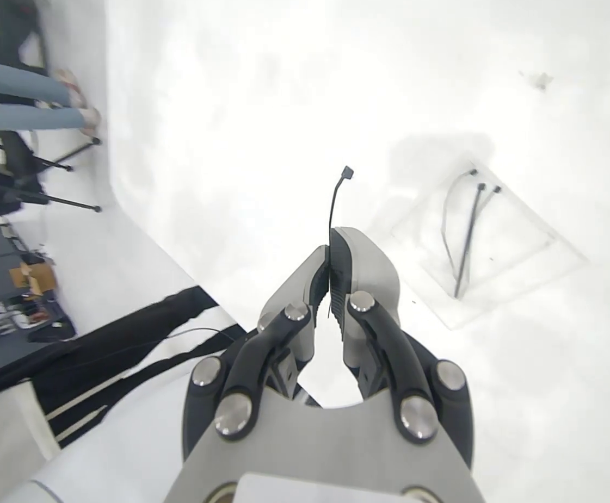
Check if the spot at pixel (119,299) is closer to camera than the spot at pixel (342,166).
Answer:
no
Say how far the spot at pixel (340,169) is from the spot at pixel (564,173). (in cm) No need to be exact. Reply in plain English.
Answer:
I get 16 centimeters.
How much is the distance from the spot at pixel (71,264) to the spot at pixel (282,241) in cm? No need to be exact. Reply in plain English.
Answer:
Around 374 centimeters, point to point.
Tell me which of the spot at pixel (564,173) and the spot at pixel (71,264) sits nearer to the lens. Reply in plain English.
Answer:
That's the spot at pixel (564,173).
